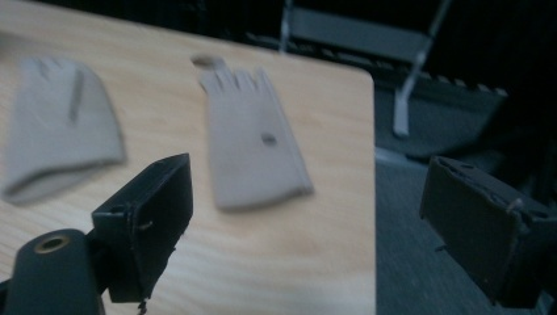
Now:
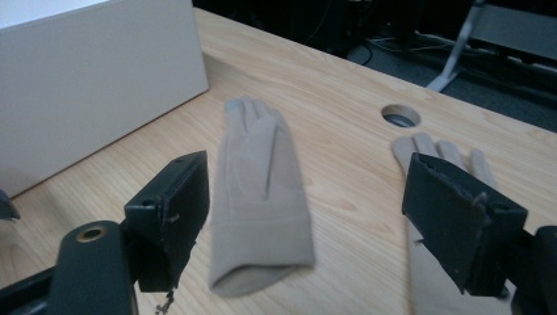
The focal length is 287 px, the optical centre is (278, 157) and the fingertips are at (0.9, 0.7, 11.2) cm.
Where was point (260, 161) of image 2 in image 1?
[63, 98]
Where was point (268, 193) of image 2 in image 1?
[74, 120]
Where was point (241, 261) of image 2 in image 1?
[38, 167]
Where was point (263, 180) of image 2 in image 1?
[66, 111]
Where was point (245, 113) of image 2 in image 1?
[43, 67]
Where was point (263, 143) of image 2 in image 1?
[65, 85]
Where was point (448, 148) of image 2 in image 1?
[242, 76]
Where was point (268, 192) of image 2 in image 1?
[74, 119]
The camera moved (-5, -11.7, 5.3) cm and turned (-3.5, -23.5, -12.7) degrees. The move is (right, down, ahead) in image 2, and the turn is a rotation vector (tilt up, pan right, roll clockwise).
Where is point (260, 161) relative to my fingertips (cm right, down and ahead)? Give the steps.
In image 1: (63, 98)
Lens distortion: small
Corrected for the turn = (63, 98) rotated by (3.5, 23.5, 12.7) degrees = (223, 64)
Parallax in y = 64 - 161 = -97 px
Pixels from centre = 64 - 157 = -93 px
Depth = (focal length * move down - pixels from centre * move ahead) / parallax = (287 * (-11.7) - (-93) * 5.3) / (-97) = (-3357.9 - (-492.9)) / (-97) = -2865 / (-97) = 29.5 cm
Right of the camera = (x - centre x) * depth / focal length = (260 - 278) * 29.5 / 287 = -1.9 cm
Down from the camera = (y - centre y) * depth / focal length = (161 - 157) * 29.5 / 287 = 0.4 cm
From the fingertips = (right, down, depth) - fingertips = (-1.9, 0.4, 29.5) - (0.9, 0.7, 11.2) = (-2.8, -0.3, 18.3) cm
If I closed now, would that point be between the fingertips? no
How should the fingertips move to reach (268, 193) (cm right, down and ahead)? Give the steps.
In image 1: (74, 120)
Lens distortion: small
Corrected for the turn = (74, 120) rotated by (3.5, 23.5, 12.7) degrees = (228, 84)
Parallax in y = 84 - 193 = -109 px
Pixels from centre = 84 - 157 = -73 px
Depth = (focal length * move down - pixels from centre * move ahead) / parallax = (287 * (-11.7) - (-73) * 5.3) / (-109) = (-3357.9 - (-386.9)) / (-109) = -2971 / (-109) = 27.3 cm
Right of the camera = (x - centre x) * depth / focal length = (268 - 278) * 27.3 / 287 = -1.0 cm
Down from the camera = (y - centre y) * depth / focal length = (193 - 157) * 27.3 / 287 = 3.4 cm
From the fingertips = (right, down, depth) - fingertips = (-1.0, 3.4, 27.3) - (0.9, 0.7, 11.2) = (-1.9, 2.7, 16.1) cm
If I closed now, would that point be between the fingertips? no
